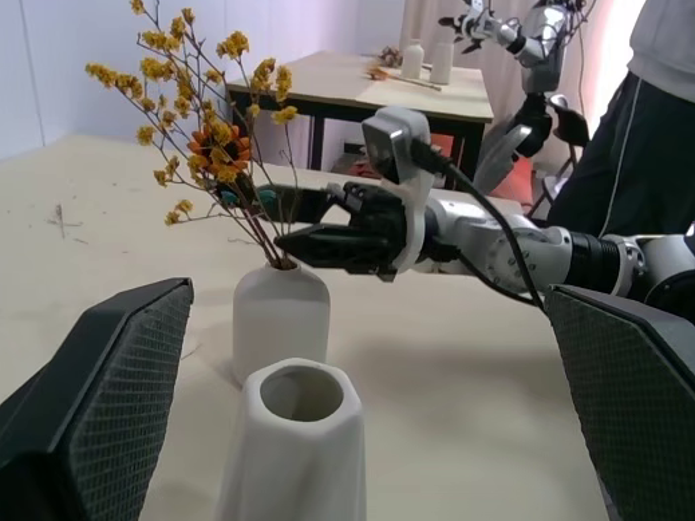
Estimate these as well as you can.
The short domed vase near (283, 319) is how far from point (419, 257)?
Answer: 119 millimeters
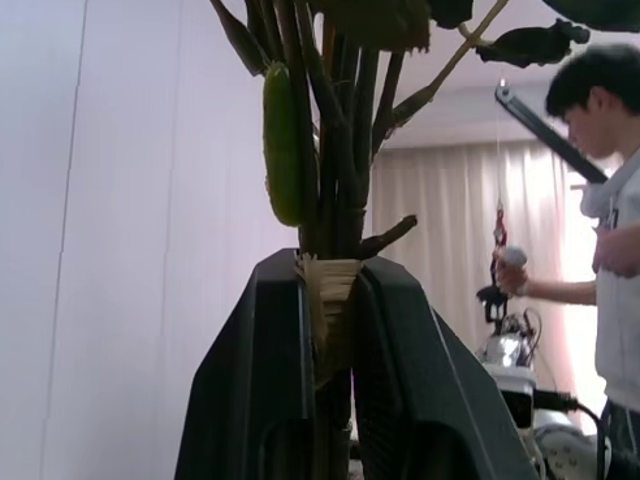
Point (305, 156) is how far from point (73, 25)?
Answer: 918 millimeters
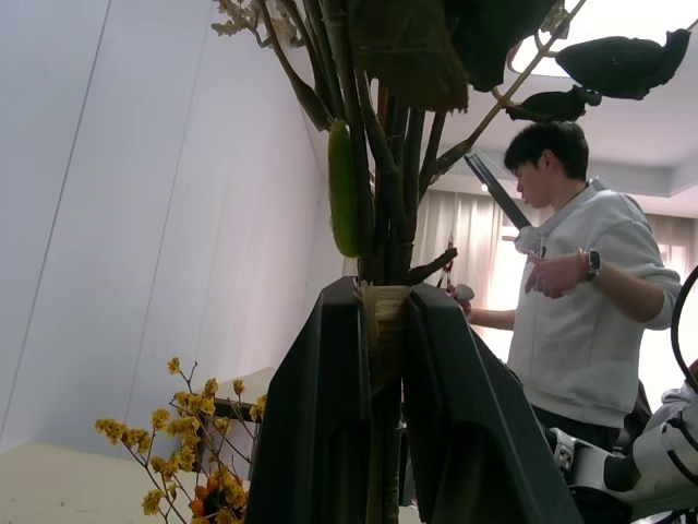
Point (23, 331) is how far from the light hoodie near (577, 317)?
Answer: 1153 millimeters
